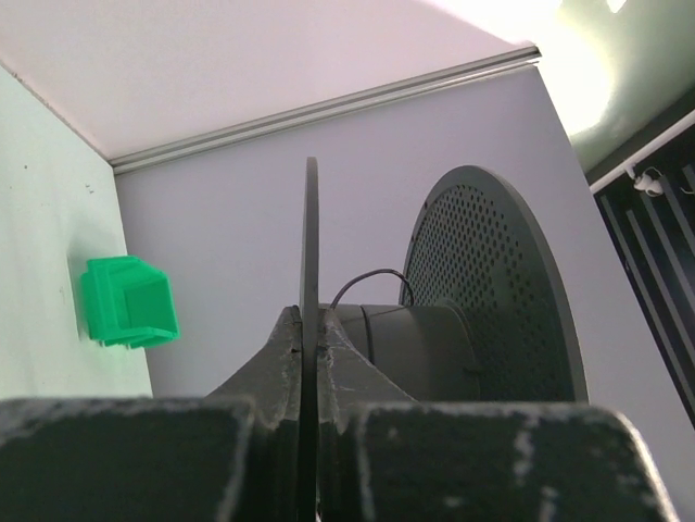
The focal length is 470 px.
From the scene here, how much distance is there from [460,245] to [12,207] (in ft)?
1.895

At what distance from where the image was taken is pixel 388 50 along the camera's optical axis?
896 millimetres

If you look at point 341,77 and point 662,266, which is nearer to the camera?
point 341,77

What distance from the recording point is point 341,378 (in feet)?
0.291

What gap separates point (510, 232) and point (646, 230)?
2.758 metres

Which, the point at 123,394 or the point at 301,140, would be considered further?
the point at 301,140

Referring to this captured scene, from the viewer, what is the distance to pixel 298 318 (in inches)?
5.25

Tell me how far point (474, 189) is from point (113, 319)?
613mm

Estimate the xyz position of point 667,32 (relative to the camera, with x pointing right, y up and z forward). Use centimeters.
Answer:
(105.6, 75.8, 160.7)

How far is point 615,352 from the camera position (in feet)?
3.025

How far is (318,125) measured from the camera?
101.3cm

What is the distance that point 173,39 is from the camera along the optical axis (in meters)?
0.699

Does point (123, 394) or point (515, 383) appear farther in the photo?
point (123, 394)

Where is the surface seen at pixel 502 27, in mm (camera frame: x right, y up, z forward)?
(302, 458, 934)

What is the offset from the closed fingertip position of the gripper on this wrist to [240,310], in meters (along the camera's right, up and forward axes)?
(-0.202, -0.079, 0.765)

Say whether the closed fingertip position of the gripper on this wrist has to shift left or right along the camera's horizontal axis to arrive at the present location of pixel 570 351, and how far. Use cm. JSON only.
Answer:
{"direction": "right", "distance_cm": 7.0}

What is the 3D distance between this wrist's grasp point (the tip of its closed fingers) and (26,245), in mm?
558

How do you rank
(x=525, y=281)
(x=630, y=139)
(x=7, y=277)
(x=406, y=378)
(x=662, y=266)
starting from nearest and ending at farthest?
1. (x=525, y=281)
2. (x=406, y=378)
3. (x=7, y=277)
4. (x=630, y=139)
5. (x=662, y=266)

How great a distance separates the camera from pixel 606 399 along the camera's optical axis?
900 mm

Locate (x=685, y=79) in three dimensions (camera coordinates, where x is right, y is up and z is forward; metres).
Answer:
(1.299, 0.697, 1.873)

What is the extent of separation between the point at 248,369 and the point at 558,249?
0.982 meters

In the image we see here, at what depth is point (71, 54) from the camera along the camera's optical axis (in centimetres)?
66.1

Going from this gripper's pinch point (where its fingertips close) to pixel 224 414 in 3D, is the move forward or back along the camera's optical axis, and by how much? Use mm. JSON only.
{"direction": "back", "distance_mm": 115}

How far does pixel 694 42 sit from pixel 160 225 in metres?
1.863

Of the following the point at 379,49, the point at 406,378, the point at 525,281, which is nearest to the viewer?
the point at 525,281

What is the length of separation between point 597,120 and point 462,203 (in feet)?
7.738

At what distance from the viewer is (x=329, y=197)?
0.978 m
